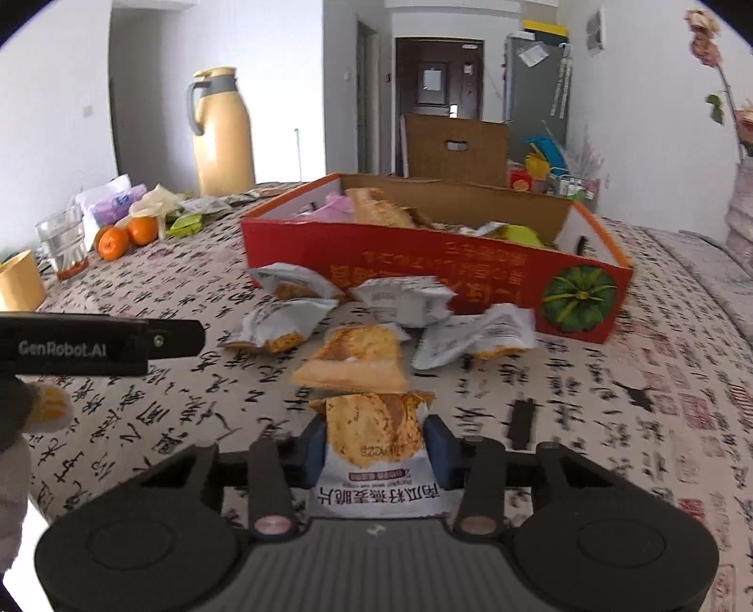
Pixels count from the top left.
how wide the white packet at pixel column 404, row 300 is?
Answer: The white packet at pixel column 404, row 300: about 3.2 cm.
Okay, and how long is the white packet at pixel column 404, row 300?
Answer: About 5.3 cm, I think.
Find the real distance, not the image one, between the snack packet at pixel column 276, row 326 and the box at pixel column 576, row 294.
Answer: About 21.3 cm, straight-line.
Find the distance between the snack packet at pixel column 276, row 326 and the camera.
Answer: Roughly 22.0 cm.
